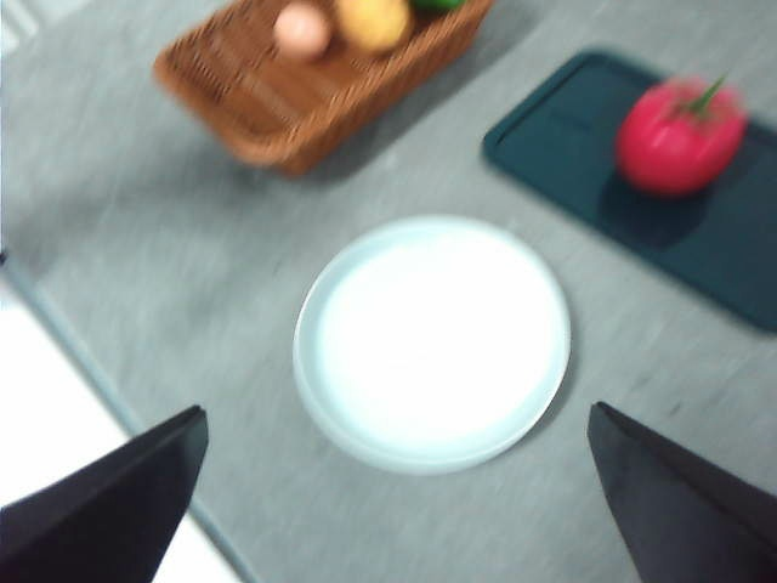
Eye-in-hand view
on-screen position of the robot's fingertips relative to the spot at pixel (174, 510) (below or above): Above
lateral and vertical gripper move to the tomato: Right: 183 mm, then up: 35 mm
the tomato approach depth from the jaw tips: 268 mm
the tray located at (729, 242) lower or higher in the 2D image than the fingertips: Higher
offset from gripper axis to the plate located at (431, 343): Right: 23 mm, then down: 102 mm
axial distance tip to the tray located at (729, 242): 266 mm
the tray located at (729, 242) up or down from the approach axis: Down
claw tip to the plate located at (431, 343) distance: 263 mm
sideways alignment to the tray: Right: 231 mm
